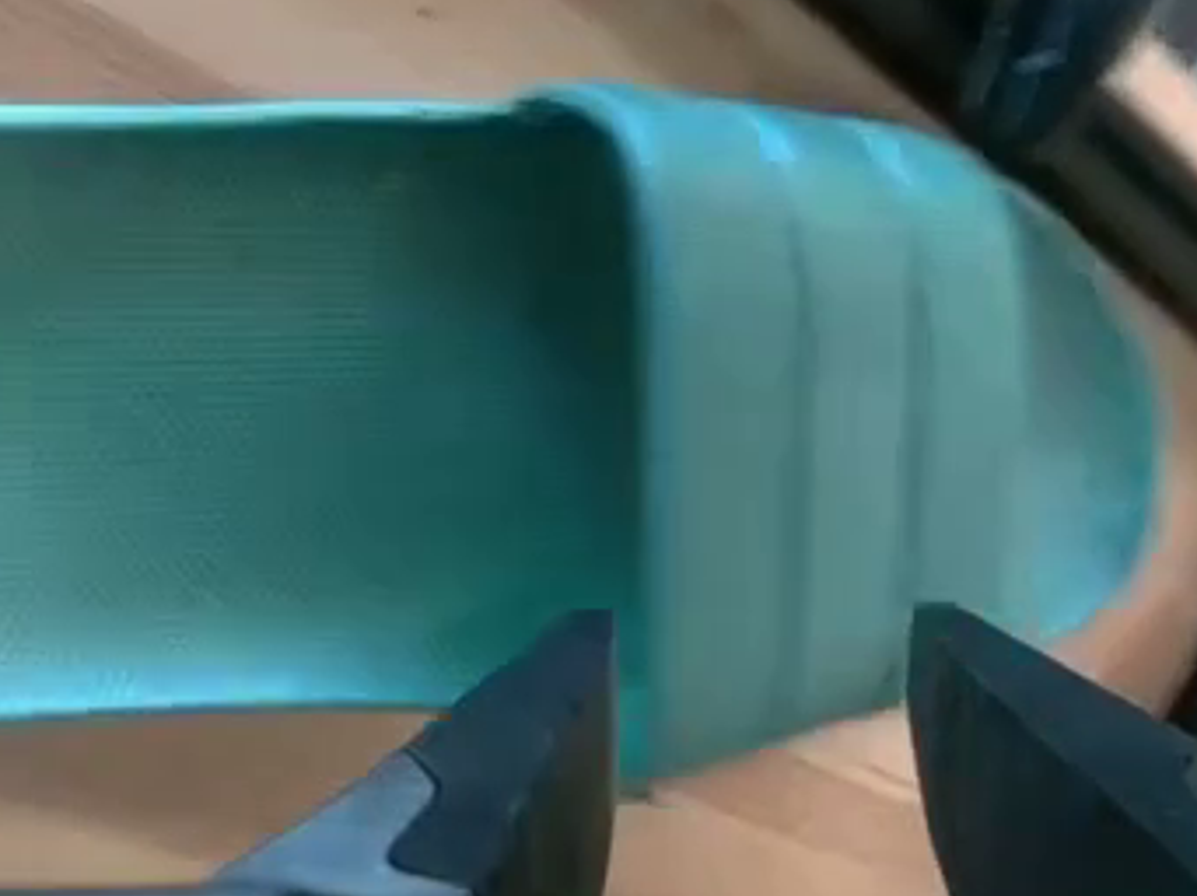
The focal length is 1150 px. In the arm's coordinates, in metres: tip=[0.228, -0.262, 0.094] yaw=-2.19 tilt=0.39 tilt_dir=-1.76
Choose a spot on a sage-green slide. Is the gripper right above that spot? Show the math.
Sage-green slide: pixel (82, 407)
Where the gripper would land: (547, 475)
Error right in the image ≈ -0.067 m
Error up in the image ≈ 0.015 m
Image right, in the arm's axes = (cos(yaw), sin(yaw)) = (cos(-2.19), sin(-2.19)) = (-0.580, -0.814)
Image up, in the arm's axes = (-sin(yaw), cos(yaw)) = (0.814, -0.580)
Move = error right × image right + error up × image up = -0.067 × (-0.580, -0.814) + 0.015 × (0.814, -0.580) = (0.051, 0.046) m
Target = tip + move = (0.228, -0.262) + (0.051, 0.046) = (0.279, -0.216) m
Length of the move = √(0.051² + 0.046²) = 0.069 m
Lined up (within 0.02 m)? 0.069 ≥ 0.02, so no
